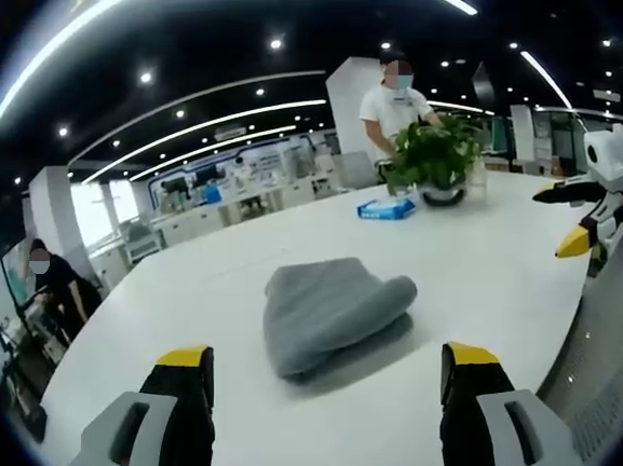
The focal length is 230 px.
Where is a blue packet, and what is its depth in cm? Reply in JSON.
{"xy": [384, 208], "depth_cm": 67.3}
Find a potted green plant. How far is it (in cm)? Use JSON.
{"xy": [435, 161], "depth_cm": 58.5}
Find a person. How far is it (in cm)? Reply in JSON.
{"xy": [395, 103], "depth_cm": 134.5}
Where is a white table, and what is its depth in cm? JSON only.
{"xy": [476, 259], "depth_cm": 35.5}
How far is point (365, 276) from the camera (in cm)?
32.5
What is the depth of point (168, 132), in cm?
352.9
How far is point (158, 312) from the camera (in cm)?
40.8
